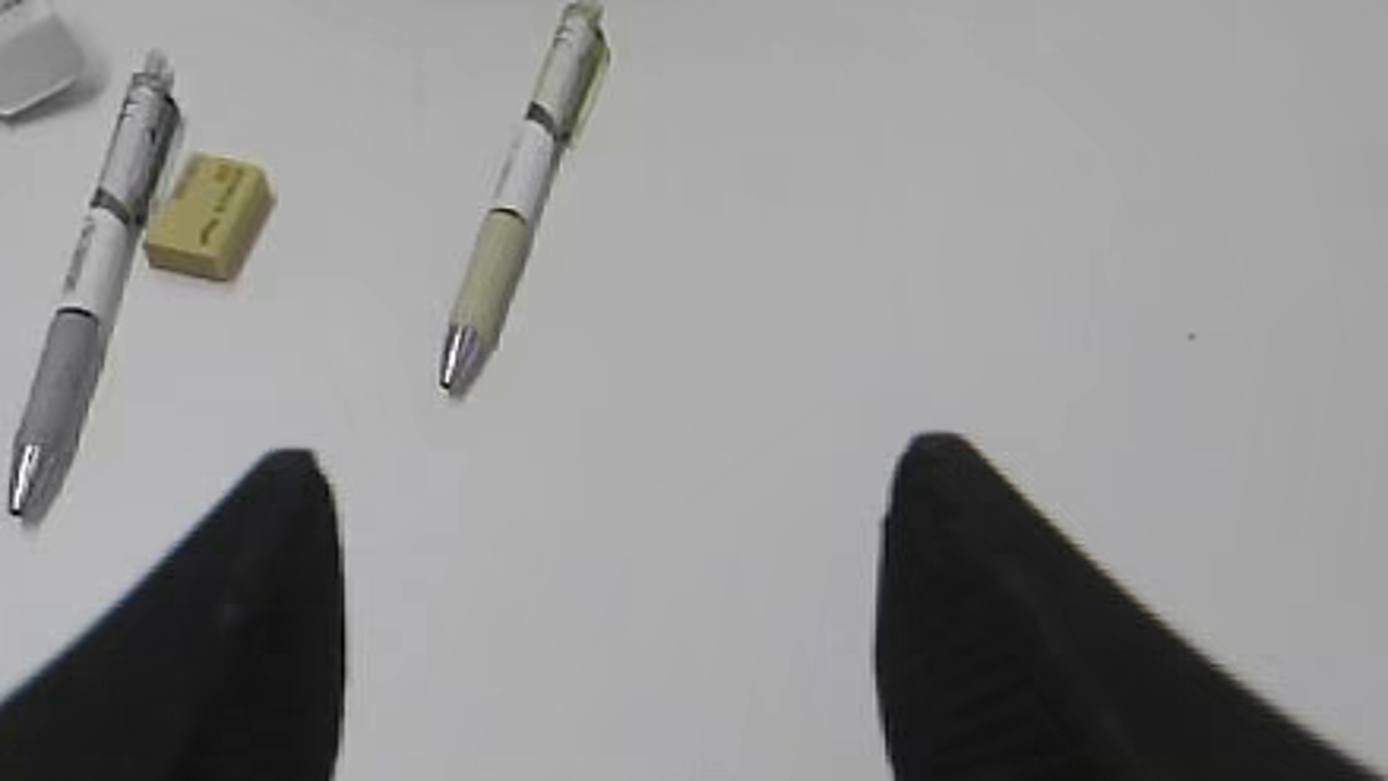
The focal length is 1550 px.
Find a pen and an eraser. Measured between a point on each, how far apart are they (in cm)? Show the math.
Pen: pixel (77, 339), depth ≈ 38.3 cm
Eraser: pixel (203, 229), depth ≈ 40.3 cm
Gap in the image plane ≈ 3.7 cm
Depth gap = 40.3 − 38.3 = 2.0 cm
Total distance = √(gap in the image plane² + depth gap²) = √(3.7² + 2.0²) = 4.2 cm
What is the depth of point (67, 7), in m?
0.464
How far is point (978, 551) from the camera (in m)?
0.099
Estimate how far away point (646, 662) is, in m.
0.348
